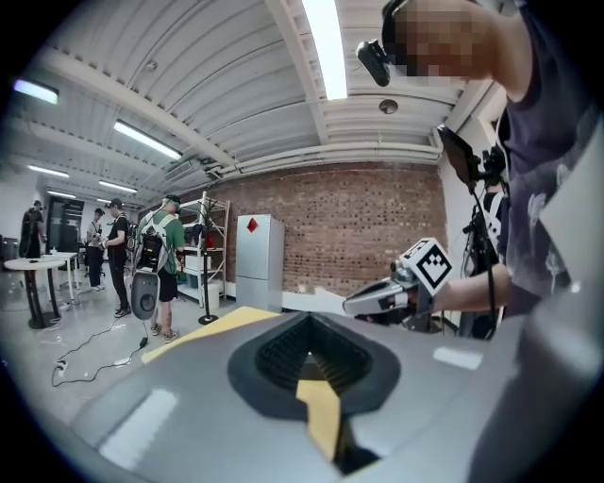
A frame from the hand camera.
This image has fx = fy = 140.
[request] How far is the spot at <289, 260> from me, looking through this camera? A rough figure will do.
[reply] 2.3m
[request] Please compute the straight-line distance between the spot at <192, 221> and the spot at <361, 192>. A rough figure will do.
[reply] 3.8m
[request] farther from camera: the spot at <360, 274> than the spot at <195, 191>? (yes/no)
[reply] No
